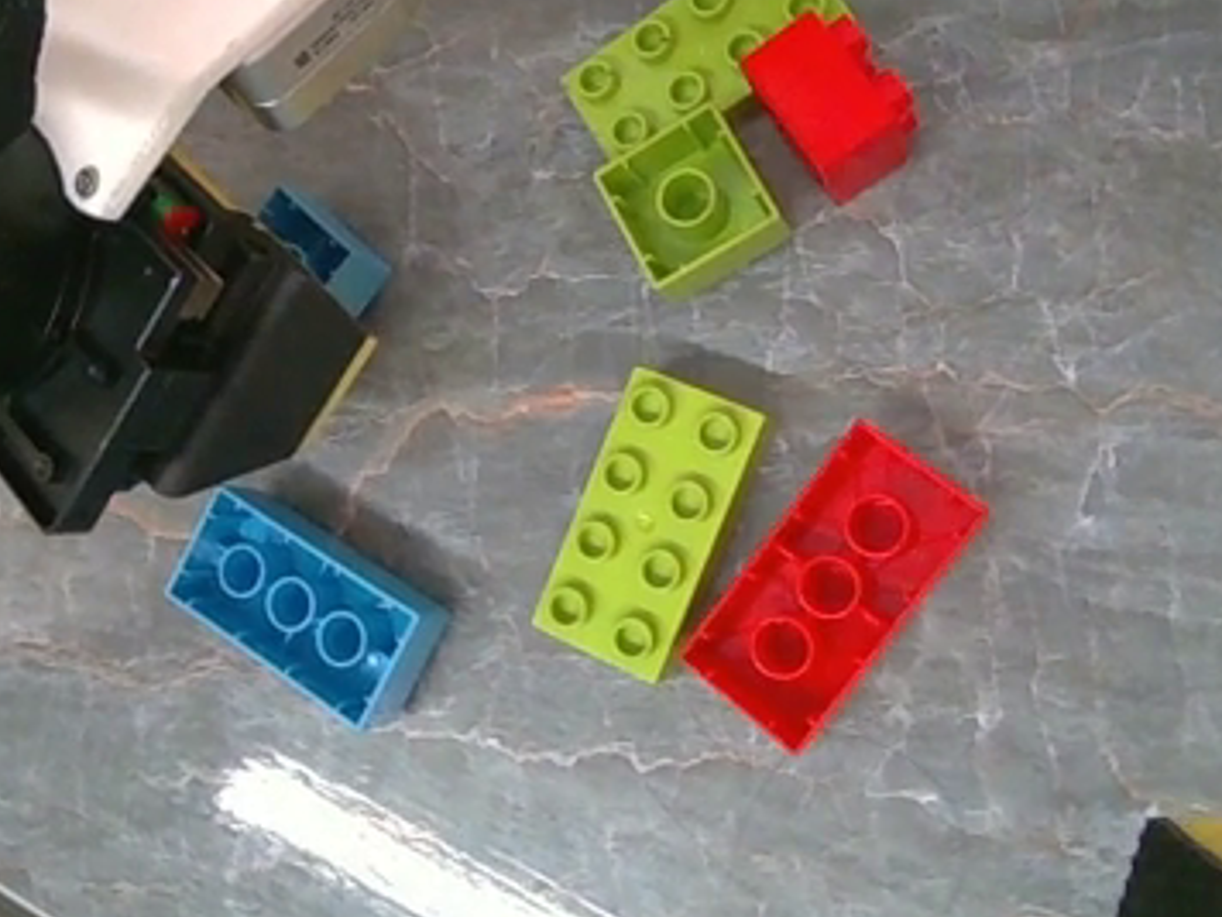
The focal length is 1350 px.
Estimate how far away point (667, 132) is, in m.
0.301
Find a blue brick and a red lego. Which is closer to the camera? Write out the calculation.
Blue brick: pixel (314, 609), depth ≈ 32.2 cm
Red lego: pixel (870, 537), depth ≈ 28.1 cm
Comparison: 28.1 < 32.2
Closer: red lego
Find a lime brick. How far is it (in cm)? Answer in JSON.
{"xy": [671, 66], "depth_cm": 31.8}
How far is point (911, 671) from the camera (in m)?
0.289
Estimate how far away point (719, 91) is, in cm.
31.2
